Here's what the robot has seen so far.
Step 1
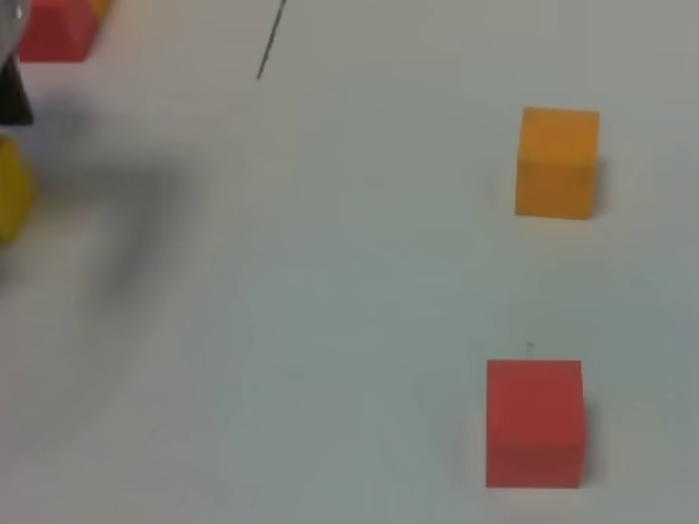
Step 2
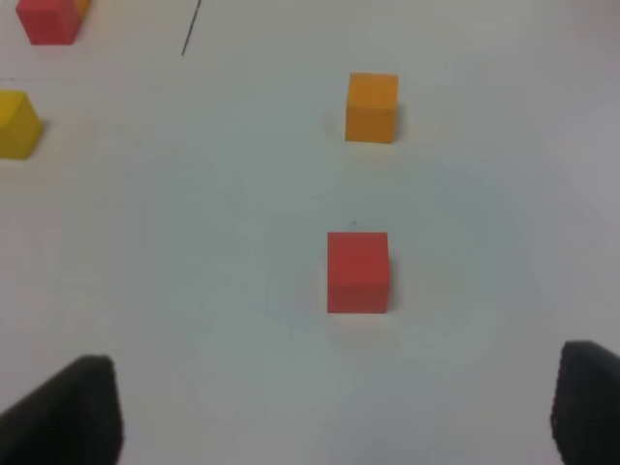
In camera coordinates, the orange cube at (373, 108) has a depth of 475 mm.
